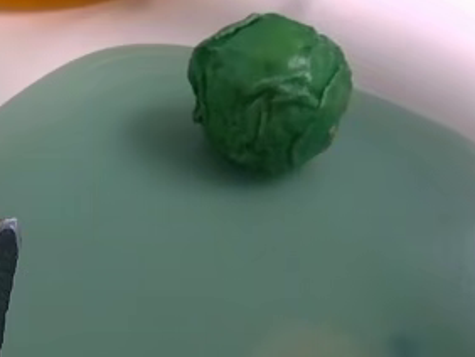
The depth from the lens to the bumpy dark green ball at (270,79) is 22.3 centimeters.
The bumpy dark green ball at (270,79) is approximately 5.5 centimeters in width.
